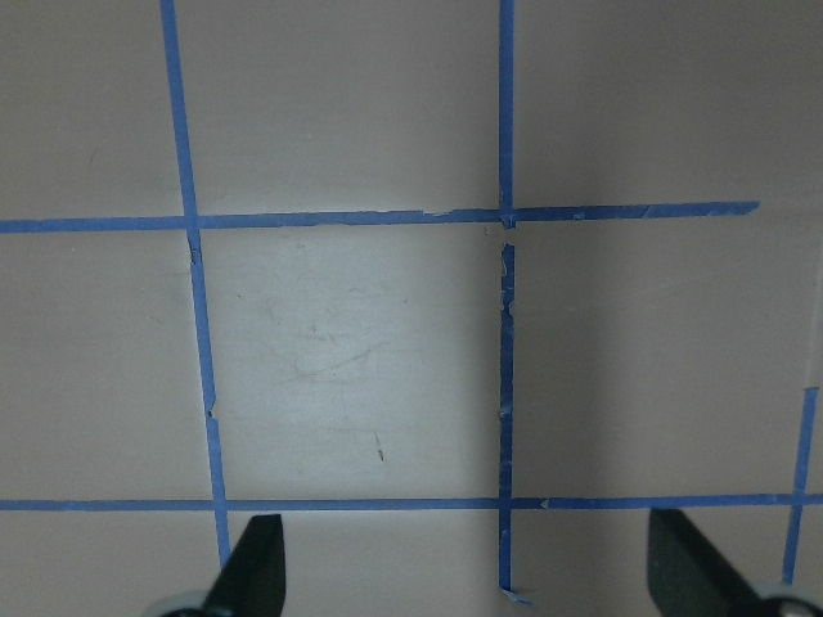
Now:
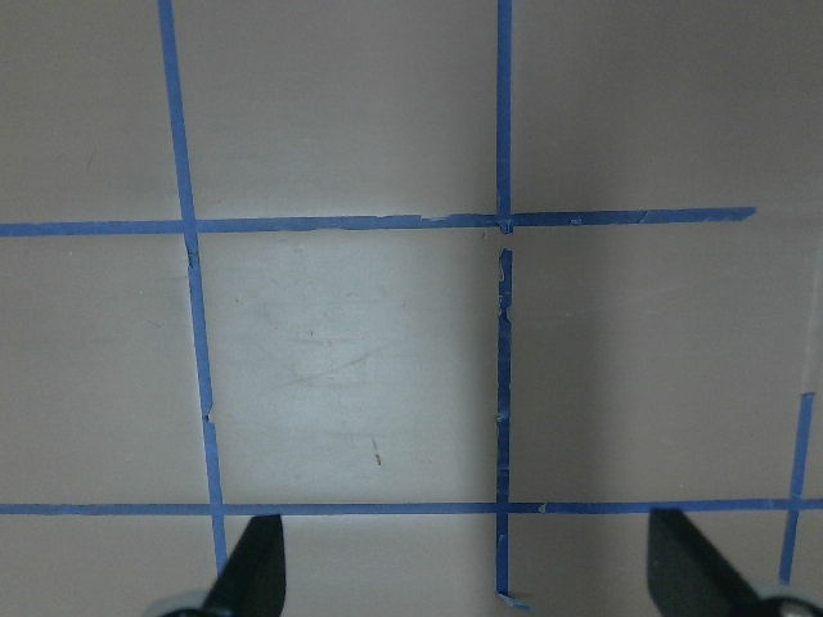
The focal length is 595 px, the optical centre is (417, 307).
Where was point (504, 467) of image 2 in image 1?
[507, 462]
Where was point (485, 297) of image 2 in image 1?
[487, 292]
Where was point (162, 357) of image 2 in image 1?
[165, 354]
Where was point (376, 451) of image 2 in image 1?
[378, 447]
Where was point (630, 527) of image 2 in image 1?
[632, 523]
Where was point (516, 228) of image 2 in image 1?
[518, 223]
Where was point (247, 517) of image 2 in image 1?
[249, 514]
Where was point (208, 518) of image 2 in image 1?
[211, 514]
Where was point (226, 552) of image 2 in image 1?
[229, 549]
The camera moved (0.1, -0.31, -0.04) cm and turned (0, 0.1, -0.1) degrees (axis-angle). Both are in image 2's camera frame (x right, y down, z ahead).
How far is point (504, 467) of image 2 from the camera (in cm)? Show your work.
Same point in image 1: (507, 462)
Lens distortion: small
With the camera's turn undone = (507, 462) rotated by (0, -0.1, 0.1) degrees = (506, 462)
Shift in y = 462 - 467 = -5 px, too small to triangulate
Depth by eye ~ 49.1 cm
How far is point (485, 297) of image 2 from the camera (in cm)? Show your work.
Same point in image 1: (487, 292)
Lens distortion: small
With the camera's turn undone = (487, 292) rotated by (0, -0.1, 0.1) degrees = (486, 292)
Shift in y = 292 - 297 = -5 px, too small to triangulate
Depth by eye ~ 46.0 cm
